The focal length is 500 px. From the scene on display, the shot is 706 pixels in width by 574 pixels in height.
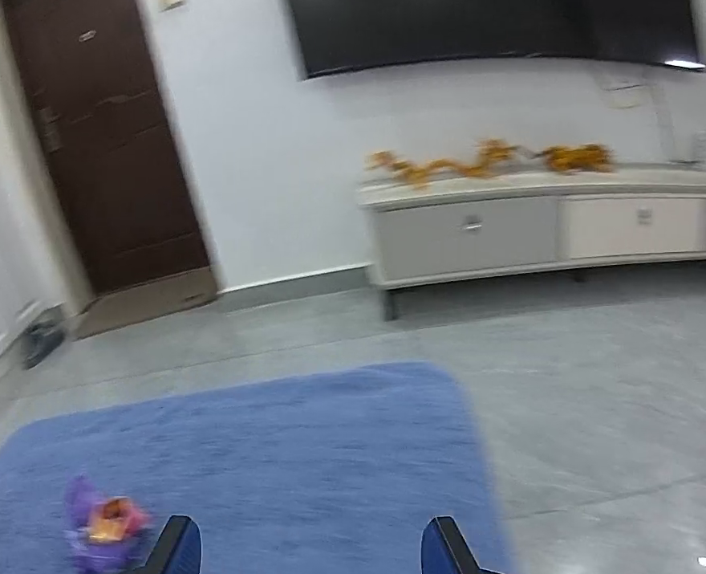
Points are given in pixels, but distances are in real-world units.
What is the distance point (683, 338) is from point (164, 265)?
241.2 cm

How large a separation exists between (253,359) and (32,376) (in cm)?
112.2

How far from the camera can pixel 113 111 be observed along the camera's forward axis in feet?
7.350

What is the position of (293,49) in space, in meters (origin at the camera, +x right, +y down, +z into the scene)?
(-0.184, -0.839, 1.585)

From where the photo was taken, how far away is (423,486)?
1.213ft

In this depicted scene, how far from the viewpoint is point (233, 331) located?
70.94 inches

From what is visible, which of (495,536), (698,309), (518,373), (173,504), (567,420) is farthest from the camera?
(698,309)

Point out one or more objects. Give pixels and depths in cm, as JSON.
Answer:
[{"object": "rug", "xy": [324, 465], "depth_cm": 41.0}, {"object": "grey tile floor", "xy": [661, 417], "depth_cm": 101.0}]

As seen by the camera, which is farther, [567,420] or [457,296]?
[457,296]

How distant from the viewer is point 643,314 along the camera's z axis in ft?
4.799

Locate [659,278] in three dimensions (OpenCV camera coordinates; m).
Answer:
(1.185, -0.097, 1.677)

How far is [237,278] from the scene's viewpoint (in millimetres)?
1957

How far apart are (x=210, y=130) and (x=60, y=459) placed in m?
1.469

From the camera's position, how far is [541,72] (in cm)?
159.4

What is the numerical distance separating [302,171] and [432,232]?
53.8 centimetres

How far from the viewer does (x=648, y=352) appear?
1.264 metres

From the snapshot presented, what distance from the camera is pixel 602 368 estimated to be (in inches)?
48.11

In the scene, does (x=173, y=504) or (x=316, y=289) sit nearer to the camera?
(x=173, y=504)
